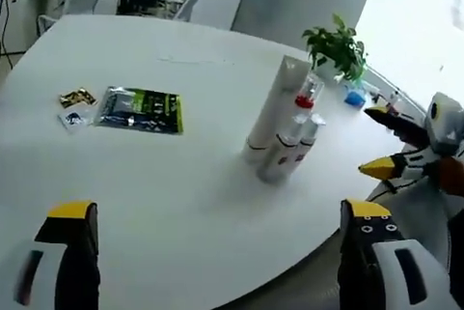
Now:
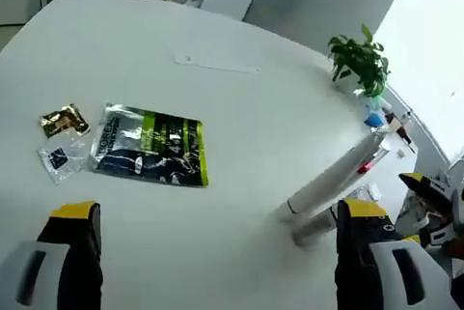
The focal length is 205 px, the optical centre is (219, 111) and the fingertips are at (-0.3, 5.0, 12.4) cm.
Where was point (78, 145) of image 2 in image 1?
[88, 111]
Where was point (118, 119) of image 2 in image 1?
[116, 95]
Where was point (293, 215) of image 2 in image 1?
[253, 151]
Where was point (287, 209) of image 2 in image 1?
[247, 145]
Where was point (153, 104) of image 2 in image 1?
[144, 86]
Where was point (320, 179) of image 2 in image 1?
[265, 111]
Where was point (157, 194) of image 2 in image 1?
[145, 138]
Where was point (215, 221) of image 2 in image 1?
[188, 155]
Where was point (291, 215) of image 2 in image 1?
[251, 151]
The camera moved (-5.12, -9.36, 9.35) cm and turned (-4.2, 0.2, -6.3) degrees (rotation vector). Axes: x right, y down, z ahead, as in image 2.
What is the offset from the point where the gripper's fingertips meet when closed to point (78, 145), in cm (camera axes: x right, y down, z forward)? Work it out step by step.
Same point in image 1: (88, 111)
Lens distortion: too large to triangulate
Depth by eye: about 21.8 cm
Right of the camera: about -18.4 cm
Down from the camera: about 4.5 cm
Offset = (right, down, depth) - fingertips = (-18.4, 4.5, 21.8) - (-0.3, 5.0, 12.4) = (-18.1, -0.5, 9.4) cm
Between the fingers? no
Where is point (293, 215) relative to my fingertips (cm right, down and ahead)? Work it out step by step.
Same point in image 1: (253, 151)
Lens distortion: too large to triangulate
Depth by eye: about 24.0 cm
Right of the camera: about 10.1 cm
Down from the camera: about 14.3 cm
Offset = (right, down, depth) - fingertips = (10.1, 14.3, 24.0) - (-0.3, 5.0, 12.4) = (10.4, 9.3, 11.6) cm
Between the fingers? no
